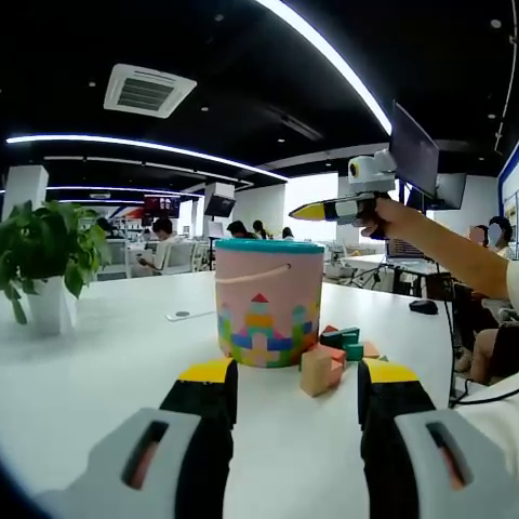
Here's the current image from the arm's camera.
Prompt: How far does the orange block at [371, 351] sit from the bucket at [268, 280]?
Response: Around 23.3cm, point to point.

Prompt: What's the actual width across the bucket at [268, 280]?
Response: Just about 17.2cm.

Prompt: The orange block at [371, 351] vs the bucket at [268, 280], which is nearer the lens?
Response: Closer: the bucket

